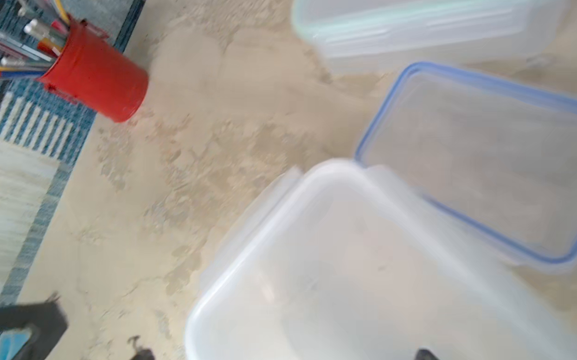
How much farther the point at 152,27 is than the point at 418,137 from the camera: 295 millimetres.
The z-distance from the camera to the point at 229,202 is 355 millimetres.
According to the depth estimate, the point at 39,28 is 364 millimetres from the camera.
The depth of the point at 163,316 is 349 millimetres.
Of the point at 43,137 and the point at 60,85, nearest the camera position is the point at 60,85.
